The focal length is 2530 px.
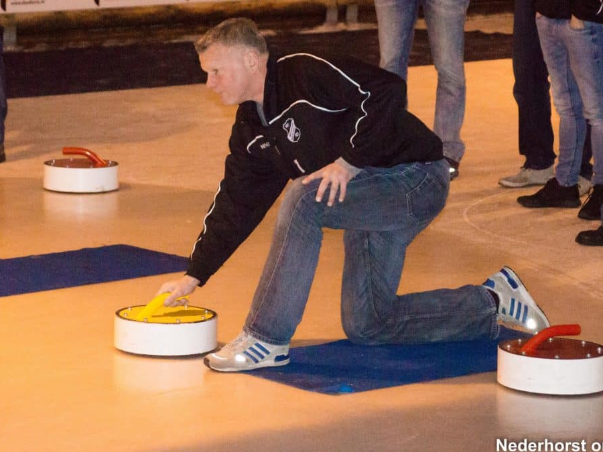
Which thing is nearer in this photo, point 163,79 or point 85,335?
point 85,335

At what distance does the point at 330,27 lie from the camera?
1014 inches

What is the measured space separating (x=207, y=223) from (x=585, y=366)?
1311mm

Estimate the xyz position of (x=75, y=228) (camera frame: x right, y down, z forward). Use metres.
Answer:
(-0.96, 0.01, 10.69)

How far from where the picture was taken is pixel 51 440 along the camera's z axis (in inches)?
239

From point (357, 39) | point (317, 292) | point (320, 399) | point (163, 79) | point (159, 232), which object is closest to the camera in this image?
point (320, 399)

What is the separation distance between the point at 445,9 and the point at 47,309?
13.9ft

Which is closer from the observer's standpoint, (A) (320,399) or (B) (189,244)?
(A) (320,399)

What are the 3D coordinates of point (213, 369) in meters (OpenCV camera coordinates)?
(-0.25, 0.41, 7.19)

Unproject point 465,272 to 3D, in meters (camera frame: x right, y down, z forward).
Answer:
(0.61, 0.17, 9.44)

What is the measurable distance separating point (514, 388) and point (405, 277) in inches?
96.1

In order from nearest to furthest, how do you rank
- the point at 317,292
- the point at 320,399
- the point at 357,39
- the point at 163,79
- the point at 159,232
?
the point at 320,399 < the point at 317,292 < the point at 159,232 < the point at 163,79 < the point at 357,39

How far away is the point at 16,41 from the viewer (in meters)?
22.8

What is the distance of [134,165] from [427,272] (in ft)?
13.5

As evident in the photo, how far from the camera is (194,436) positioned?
615 cm

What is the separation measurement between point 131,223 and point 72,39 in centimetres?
1257

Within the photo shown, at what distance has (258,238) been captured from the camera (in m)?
10.4

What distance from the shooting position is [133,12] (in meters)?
24.0

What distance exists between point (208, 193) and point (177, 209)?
71 cm

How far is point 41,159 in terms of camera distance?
13494mm

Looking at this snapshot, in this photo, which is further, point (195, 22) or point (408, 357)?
point (195, 22)

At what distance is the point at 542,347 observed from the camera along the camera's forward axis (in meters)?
7.01

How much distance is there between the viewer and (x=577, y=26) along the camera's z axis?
10647 millimetres
